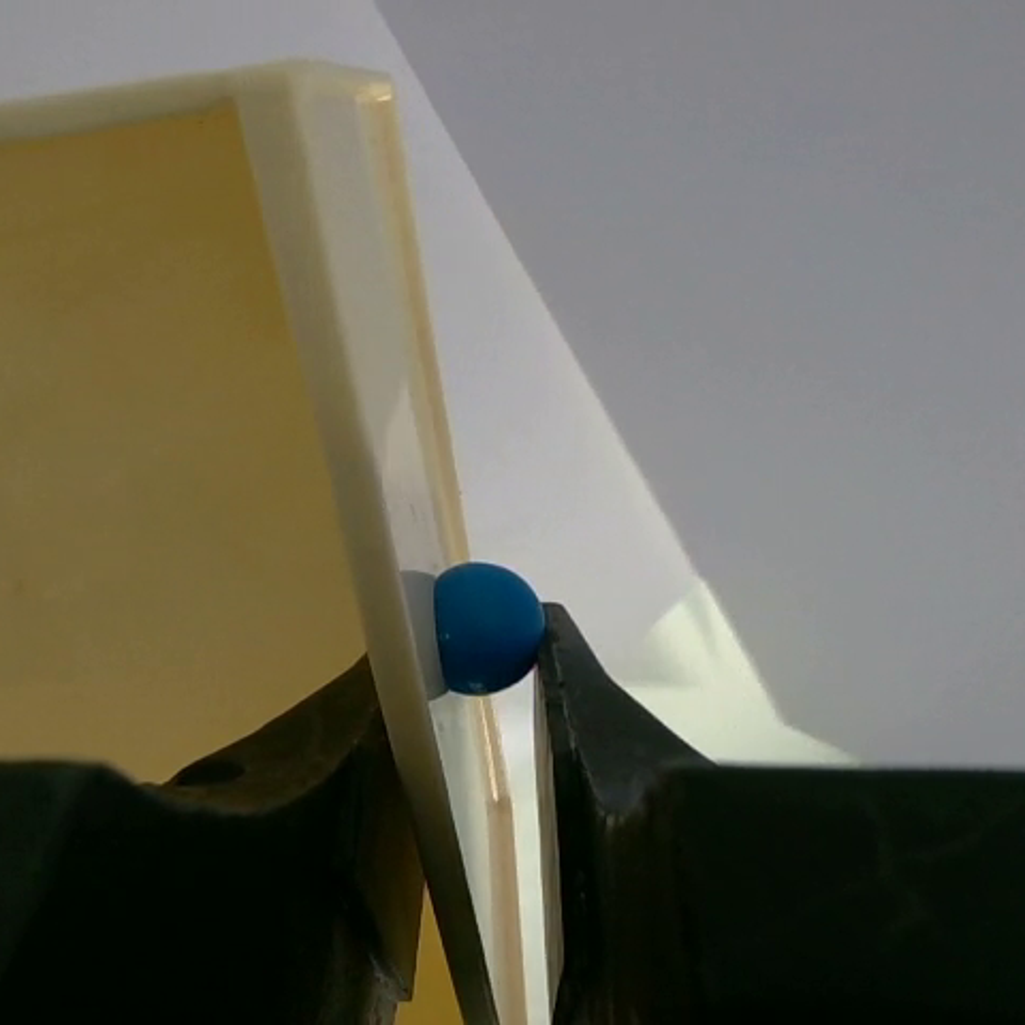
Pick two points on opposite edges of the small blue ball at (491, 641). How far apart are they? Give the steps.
Actual size ≈ 1.9 cm
Edges: (485, 563), (495, 691)
Size in the image = √((495 - 485)² + (691 - 563)²) = 128 px
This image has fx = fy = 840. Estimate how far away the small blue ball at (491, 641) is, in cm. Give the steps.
Distance from the camera = focal length × actual size / size in the image = 840 × 1.9 / 128 = 12.5 cm
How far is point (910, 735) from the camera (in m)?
0.728
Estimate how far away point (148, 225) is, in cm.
13.9
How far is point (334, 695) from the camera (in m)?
0.095
